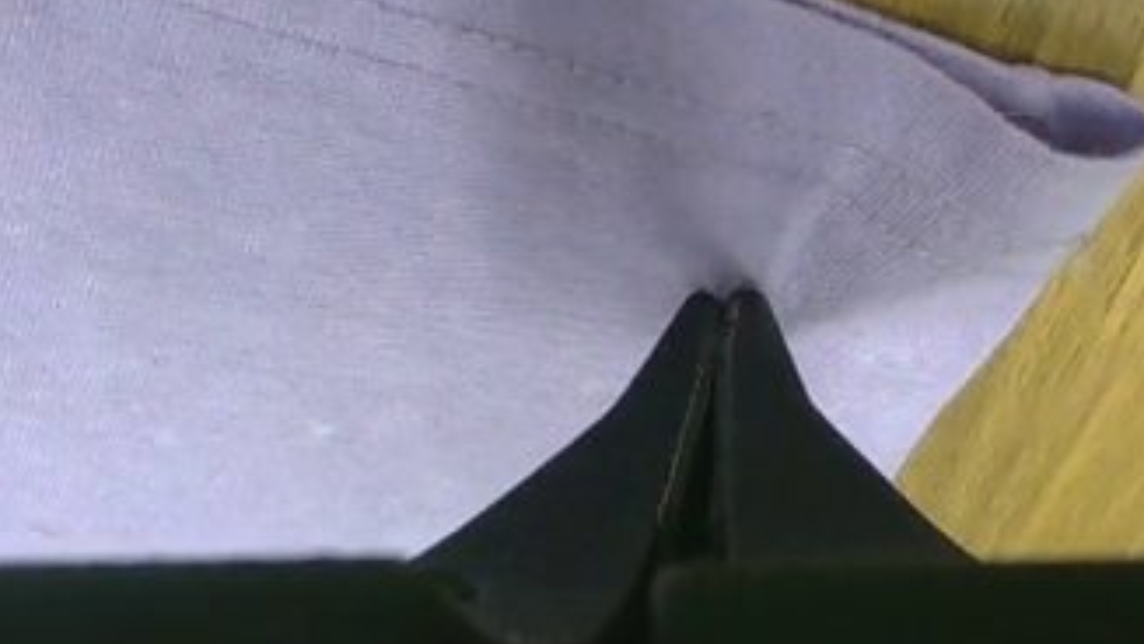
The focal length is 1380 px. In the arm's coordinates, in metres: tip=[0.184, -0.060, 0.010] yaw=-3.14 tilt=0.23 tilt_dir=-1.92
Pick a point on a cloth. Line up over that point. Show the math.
Cloth: pixel (166, 173)
Spot straight below the gripper: (721, 310)
Offset right in the image ≈ -0.053 m
Offset up in the image ≈ 0.025 m
Image right, in the arm's axes = (cos(yaw), sin(yaw)) = (cos(-3.14), sin(-3.14)) = (-1.000, -0.002)
Image up, in the arm's axes = (-sin(yaw), cos(yaw)) = (0.002, -1.000)
Move = offset right · image right + offset up · image up = -0.053 · (-1.000, -0.002) + 0.025 · (0.002, -1.000) = (0.053, -0.025) m
New position = tip + move = (0.184, -0.060) + (0.053, -0.025) = (0.237, -0.085) m
Distance to move = √(0.053² + (-0.025)²) = 0.059 m
Lined up before the move (within 0.02 m)? 0.059 ≥ 0.02, so no
